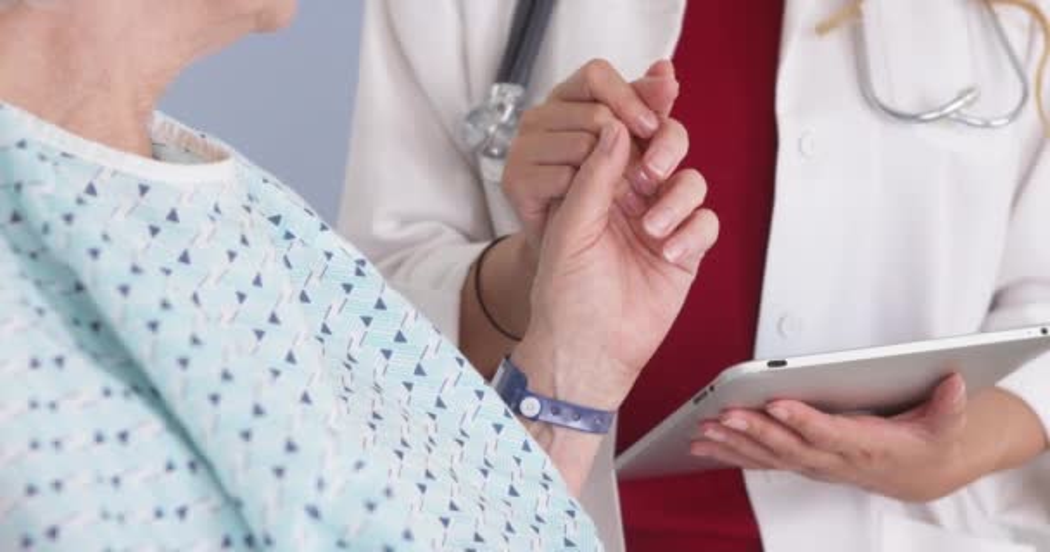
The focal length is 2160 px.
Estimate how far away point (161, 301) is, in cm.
87.6
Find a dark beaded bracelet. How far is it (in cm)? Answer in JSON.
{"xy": [480, 295], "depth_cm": 121.4}
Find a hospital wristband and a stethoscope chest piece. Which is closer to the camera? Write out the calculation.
Hospital wristband: at (546, 406), depth ≈ 108.1 cm
Stethoscope chest piece: at (493, 128), depth ≈ 122.9 cm
Depths: 108.1 < 122.9
Answer: hospital wristband
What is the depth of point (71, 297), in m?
0.880
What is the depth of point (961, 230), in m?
1.231
